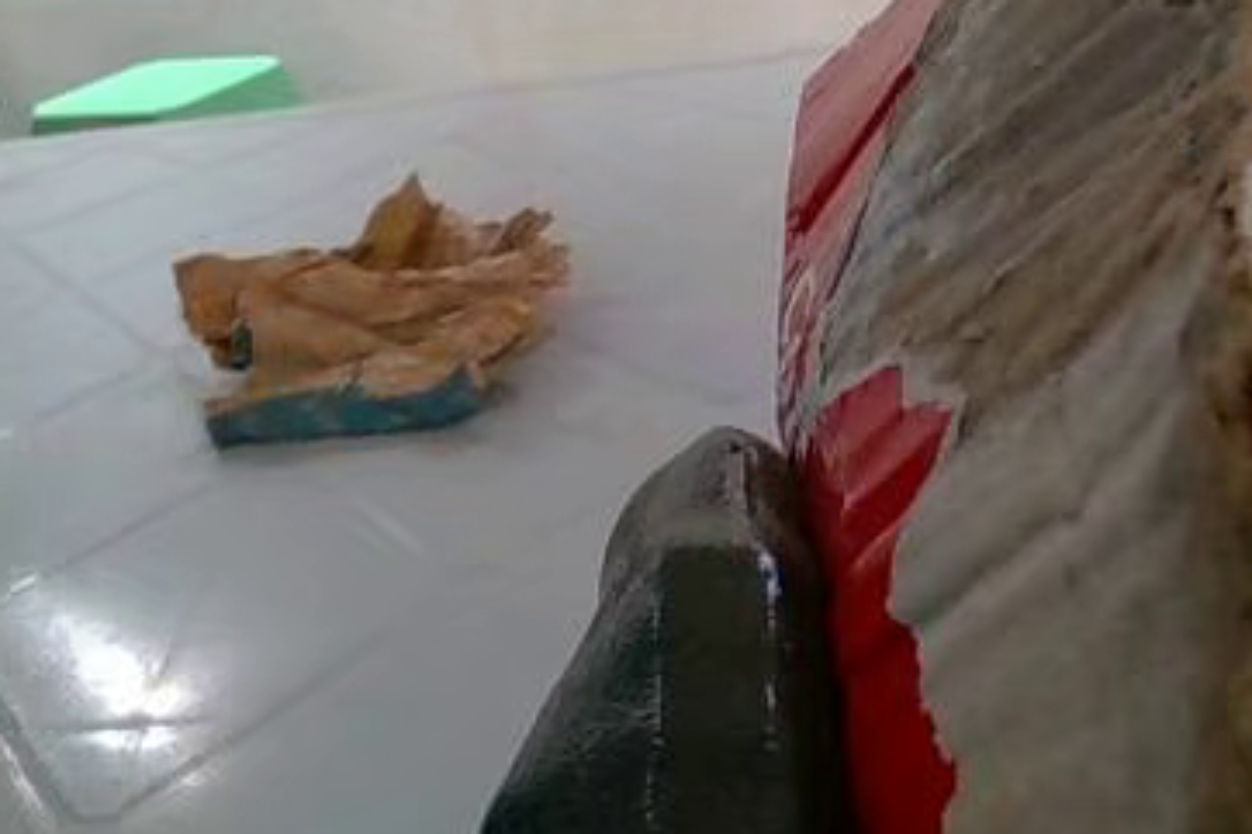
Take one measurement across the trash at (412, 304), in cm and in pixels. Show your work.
Actual size ≈ 13.1 cm
Edge pixels: (205, 349), (567, 271)
Size in pixels = √((567 − 205)² + (349 − 271)²) = 370 px
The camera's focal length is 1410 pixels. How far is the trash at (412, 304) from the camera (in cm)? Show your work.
Depth = focal length × actual size / size in pixels = 1410 × 13.1 / 370 = 49.9 cm
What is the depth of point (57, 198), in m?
0.816
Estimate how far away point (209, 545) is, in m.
0.411
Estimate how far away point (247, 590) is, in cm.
38.7
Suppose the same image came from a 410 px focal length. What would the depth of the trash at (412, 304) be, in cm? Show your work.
Depth = focal length × actual size / size in pixels = 410 × 13.1 / 370 = 14.5 cm
